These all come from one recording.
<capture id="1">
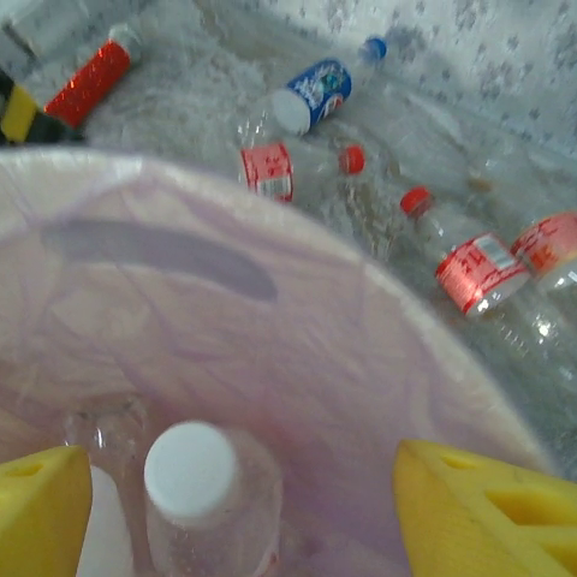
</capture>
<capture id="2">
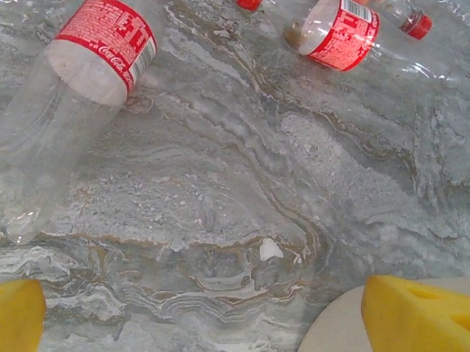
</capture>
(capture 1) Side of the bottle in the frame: right.
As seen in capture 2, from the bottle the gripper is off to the right.
